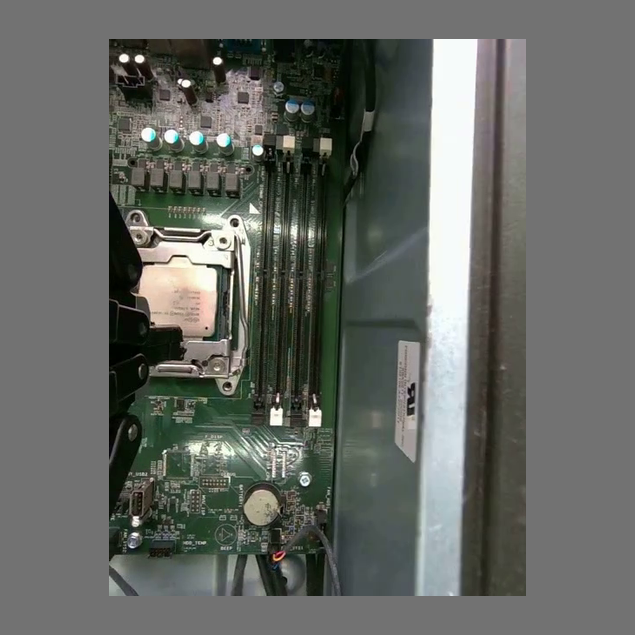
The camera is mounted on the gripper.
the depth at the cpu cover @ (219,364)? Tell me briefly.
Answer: The cpu cover @ (219,364) sits about 19.1 cm away.
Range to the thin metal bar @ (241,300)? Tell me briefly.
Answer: Its depth is about 19.5 cm.
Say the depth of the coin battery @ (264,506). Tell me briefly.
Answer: The coin battery @ (264,506) sits about 19.1 cm away.
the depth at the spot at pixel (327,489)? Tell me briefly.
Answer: Estimated at 19.9 cm.
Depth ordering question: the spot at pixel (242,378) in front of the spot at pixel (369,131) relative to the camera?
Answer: No
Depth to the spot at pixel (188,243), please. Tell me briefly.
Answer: The spot at pixel (188,243) sits about 19.2 cm away.
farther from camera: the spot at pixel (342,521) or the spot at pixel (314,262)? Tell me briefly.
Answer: Farther: the spot at pixel (314,262)
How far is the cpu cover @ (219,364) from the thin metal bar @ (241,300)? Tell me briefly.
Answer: My estimate is 3.7 cm.
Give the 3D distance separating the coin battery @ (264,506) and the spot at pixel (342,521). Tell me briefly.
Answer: About 4.6 cm apart.
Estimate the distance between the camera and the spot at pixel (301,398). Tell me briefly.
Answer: 19.4 cm.
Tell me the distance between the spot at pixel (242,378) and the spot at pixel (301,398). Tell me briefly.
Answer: About 3.6 cm, straight-line.
